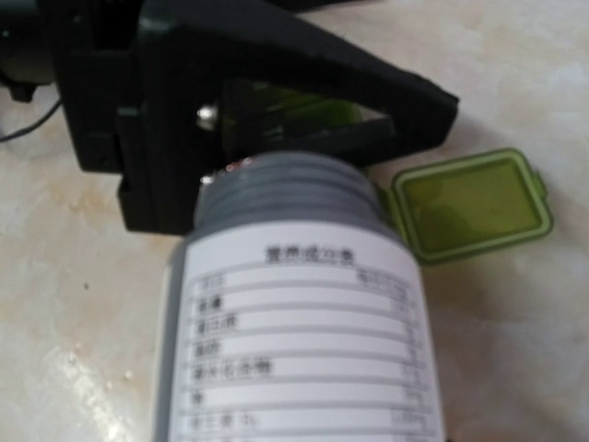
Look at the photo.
- How far is point column 200, row 41 from the grey bottle at column 294, row 305 in meters? Digits only.
= 0.050
- Check whether the distance from the camera to point column 19, row 18 exceeds 0.05 metres. Reply YES or NO.
= YES
- Can you measure point column 180, row 196 to point column 563, row 16 in meters? Digits only.
= 0.169
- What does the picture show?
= A grey bottle with a white printed label sits by a black gripper, with a translucent green lid-like piece beside it on a pale marbled surface.
- Am I right that the point at column 470, row 203 is closer to the camera than the grey bottle at column 294, row 305, or not? Reply YES or NO.
= NO
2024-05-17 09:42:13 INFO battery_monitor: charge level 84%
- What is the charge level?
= The charge level is 84%.
